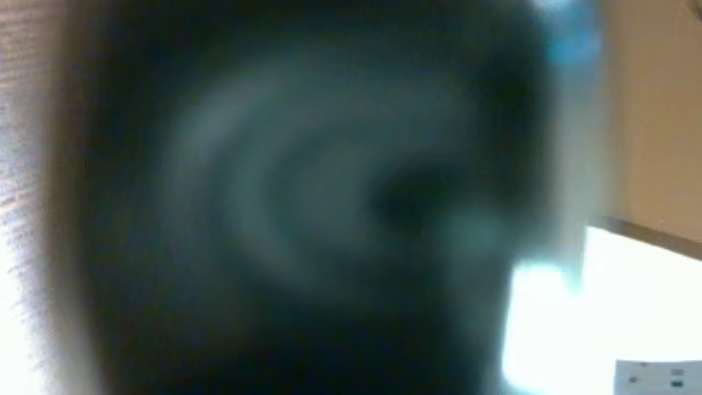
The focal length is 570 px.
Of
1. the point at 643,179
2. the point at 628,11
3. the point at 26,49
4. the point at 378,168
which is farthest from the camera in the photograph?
the point at 643,179

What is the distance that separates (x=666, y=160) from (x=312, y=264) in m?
0.73

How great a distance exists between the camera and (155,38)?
162 millimetres

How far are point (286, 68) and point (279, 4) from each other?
0.02 m

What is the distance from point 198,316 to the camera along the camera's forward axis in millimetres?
186

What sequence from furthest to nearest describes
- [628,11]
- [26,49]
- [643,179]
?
[643,179] → [628,11] → [26,49]

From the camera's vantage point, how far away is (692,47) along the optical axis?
694 millimetres

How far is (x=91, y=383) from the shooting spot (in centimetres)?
17.2

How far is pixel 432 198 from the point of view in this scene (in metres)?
0.23

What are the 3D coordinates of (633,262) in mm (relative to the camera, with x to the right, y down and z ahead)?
(447, 103, 840)

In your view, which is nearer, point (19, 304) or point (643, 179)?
point (19, 304)

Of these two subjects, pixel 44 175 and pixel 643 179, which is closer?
pixel 44 175

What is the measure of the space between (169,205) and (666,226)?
2.694 ft

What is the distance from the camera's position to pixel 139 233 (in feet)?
0.56

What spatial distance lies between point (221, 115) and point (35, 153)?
0.06 meters

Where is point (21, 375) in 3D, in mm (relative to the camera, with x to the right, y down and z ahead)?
(-82, 45, 153)

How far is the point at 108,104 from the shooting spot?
0.16 meters

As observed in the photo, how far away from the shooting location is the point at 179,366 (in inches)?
7.26

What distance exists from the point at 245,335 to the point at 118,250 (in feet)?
0.17

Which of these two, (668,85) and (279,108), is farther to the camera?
(668,85)

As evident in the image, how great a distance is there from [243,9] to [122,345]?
0.11 meters

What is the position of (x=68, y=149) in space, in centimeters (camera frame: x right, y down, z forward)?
(-6.9, -1.2, 14.9)

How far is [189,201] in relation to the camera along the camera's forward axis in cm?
18.2
